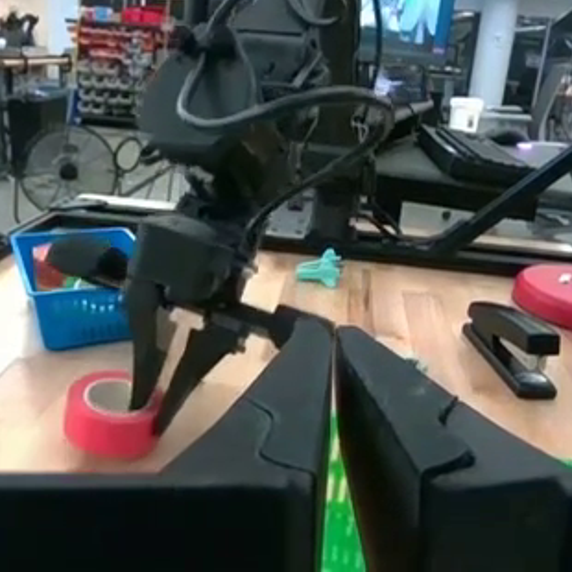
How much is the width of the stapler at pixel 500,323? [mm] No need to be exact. 54 mm
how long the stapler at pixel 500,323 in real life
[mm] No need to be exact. 87 mm
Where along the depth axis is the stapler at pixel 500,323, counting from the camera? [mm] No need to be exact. 488 mm
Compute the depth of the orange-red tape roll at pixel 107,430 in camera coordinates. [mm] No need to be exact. 350 mm
